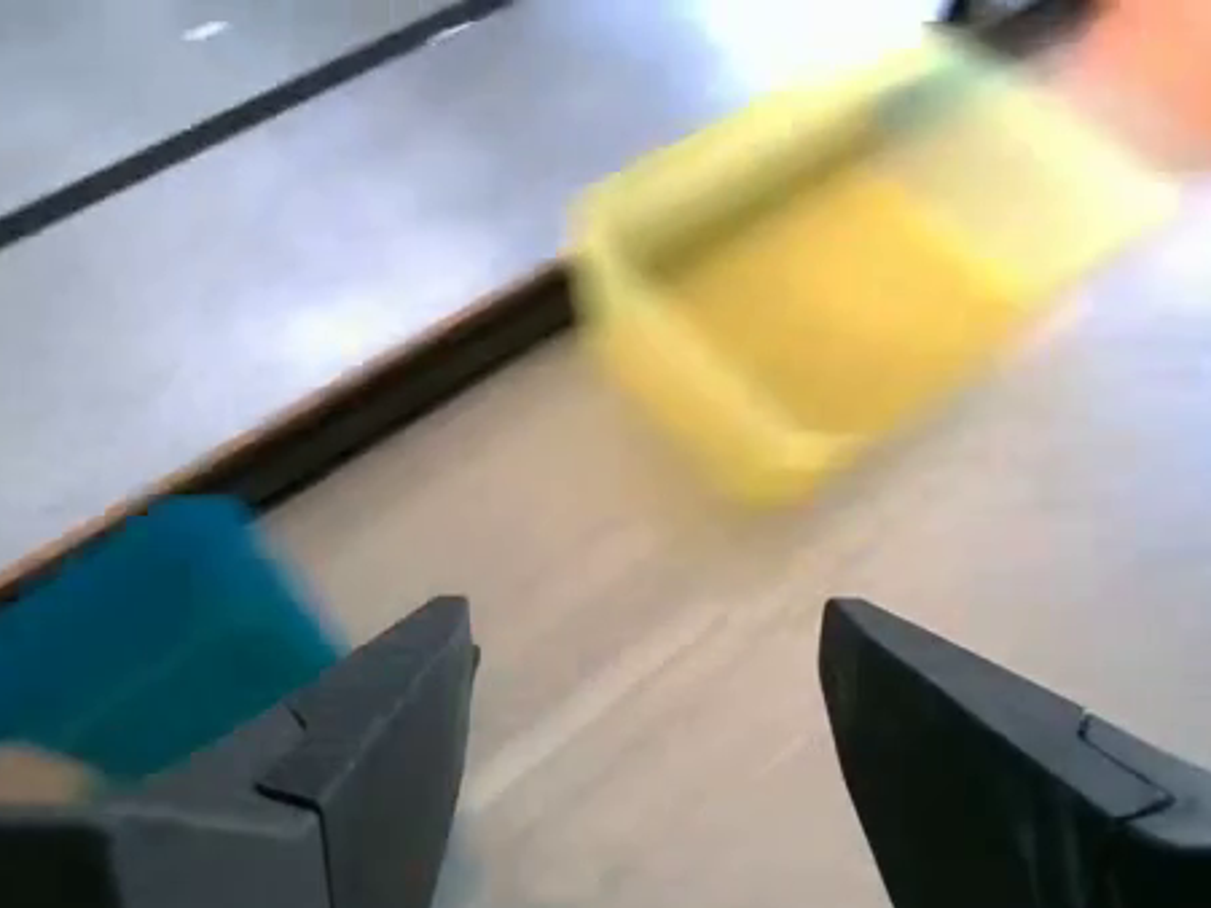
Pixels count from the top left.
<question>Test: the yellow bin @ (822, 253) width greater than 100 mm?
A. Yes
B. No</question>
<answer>A</answer>
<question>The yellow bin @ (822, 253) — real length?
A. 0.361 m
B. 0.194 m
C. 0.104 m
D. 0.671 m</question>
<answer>B</answer>
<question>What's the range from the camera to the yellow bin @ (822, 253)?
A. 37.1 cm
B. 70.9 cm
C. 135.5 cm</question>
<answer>A</answer>
